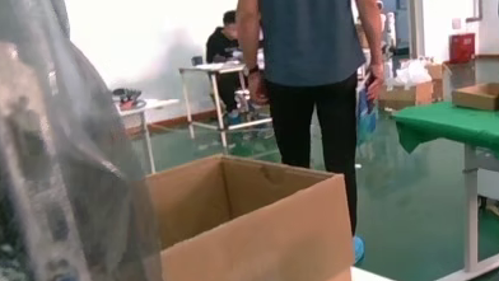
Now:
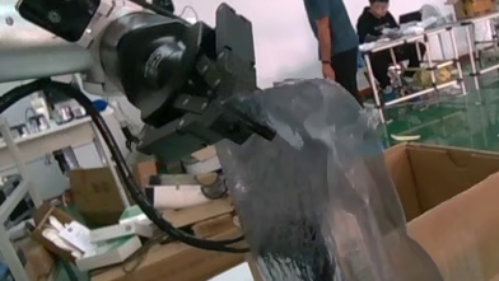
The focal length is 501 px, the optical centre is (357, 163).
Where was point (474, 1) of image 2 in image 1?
hidden
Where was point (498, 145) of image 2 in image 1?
hidden
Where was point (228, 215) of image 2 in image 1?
hidden
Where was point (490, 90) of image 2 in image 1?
hidden
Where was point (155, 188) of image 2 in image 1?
out of view
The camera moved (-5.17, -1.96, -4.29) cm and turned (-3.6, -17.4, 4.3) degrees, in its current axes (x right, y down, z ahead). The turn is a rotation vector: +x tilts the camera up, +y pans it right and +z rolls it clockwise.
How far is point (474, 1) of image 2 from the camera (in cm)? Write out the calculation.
Same point in image 1: hidden, so can't triangulate
Estimated depth ≈ 472.8 cm
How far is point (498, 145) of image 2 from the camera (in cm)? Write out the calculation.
Same point in image 1: hidden, so can't triangulate
Estimated depth ≈ 329.5 cm
